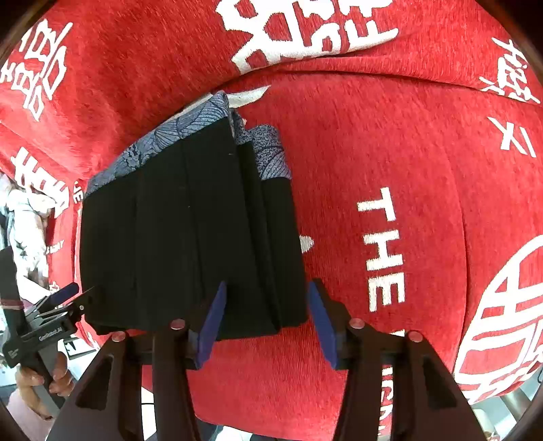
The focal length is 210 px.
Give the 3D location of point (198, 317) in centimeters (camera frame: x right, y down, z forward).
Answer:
(-3.0, 3.7, 8.3)

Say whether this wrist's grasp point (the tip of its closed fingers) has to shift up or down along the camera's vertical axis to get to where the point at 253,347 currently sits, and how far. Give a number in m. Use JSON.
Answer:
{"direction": "down", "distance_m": 0.075}

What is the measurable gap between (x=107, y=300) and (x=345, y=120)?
1.041 ft

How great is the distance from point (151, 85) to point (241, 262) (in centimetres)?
22.9

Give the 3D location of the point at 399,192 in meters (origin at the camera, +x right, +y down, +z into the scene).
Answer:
(0.120, -0.035, 0.159)

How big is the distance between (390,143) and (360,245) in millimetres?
107

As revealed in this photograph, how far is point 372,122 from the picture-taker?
0.174 m

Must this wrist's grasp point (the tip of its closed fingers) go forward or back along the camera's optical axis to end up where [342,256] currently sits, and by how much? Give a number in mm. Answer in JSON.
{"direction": "forward", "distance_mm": 37}

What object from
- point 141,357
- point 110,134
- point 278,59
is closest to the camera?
point 141,357

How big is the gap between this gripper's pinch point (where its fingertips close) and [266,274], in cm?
1.2

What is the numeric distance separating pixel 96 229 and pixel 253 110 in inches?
9.19

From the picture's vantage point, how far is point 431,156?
156mm

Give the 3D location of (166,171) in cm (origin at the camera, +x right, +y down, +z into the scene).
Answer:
(-8.9, -5.3, 16.5)

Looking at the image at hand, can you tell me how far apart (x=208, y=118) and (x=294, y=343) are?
204 mm

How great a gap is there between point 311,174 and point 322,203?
0.096ft

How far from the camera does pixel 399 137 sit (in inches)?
6.50

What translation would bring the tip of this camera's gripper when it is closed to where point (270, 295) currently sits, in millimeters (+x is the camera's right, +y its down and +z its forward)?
(2, 6, 6)

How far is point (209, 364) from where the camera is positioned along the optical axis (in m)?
0.193

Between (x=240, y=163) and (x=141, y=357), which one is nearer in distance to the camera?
(x=141, y=357)

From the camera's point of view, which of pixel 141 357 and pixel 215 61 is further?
pixel 215 61

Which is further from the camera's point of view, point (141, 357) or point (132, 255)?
point (132, 255)

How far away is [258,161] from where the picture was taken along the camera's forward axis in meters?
0.157

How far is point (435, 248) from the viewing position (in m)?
0.145

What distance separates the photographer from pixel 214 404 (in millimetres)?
190

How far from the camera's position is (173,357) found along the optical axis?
57 mm

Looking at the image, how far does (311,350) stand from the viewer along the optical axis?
163 mm

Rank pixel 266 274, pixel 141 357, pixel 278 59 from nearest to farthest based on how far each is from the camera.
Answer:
1. pixel 141 357
2. pixel 266 274
3. pixel 278 59
